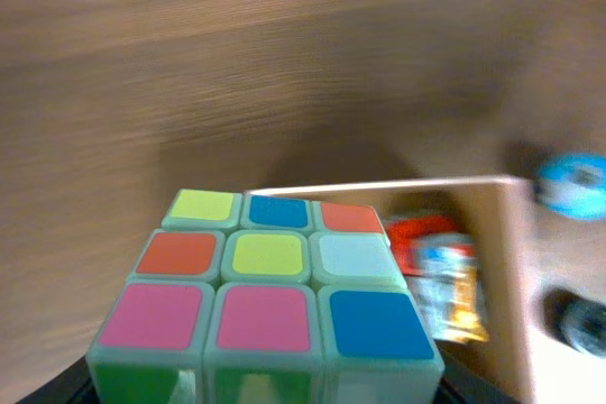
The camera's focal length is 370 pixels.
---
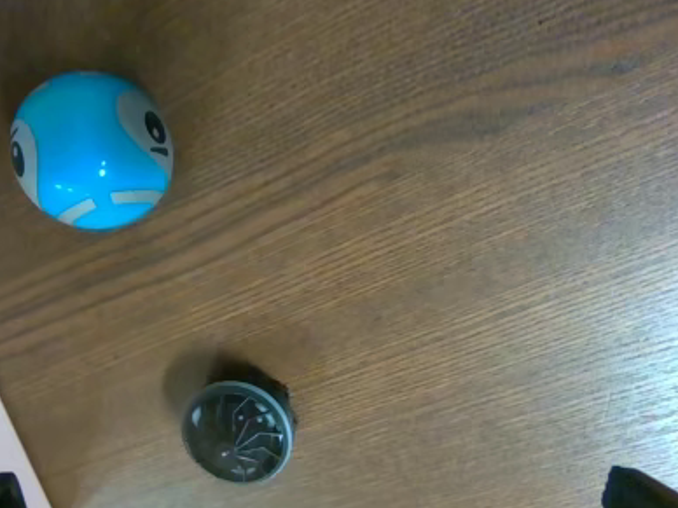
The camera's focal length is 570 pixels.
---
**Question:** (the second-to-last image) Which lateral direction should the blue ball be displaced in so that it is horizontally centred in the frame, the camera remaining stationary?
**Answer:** Left

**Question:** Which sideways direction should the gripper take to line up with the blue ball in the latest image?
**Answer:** Left

